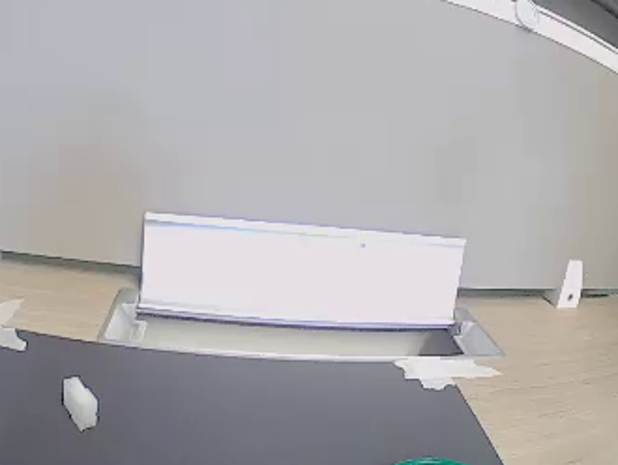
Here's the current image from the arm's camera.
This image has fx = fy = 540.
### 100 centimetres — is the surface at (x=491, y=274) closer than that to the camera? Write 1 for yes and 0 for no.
1

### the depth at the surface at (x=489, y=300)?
58.0 centimetres

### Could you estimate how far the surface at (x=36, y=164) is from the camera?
45.3 centimetres

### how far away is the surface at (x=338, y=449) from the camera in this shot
30.1 centimetres

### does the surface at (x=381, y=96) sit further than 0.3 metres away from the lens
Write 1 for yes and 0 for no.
1

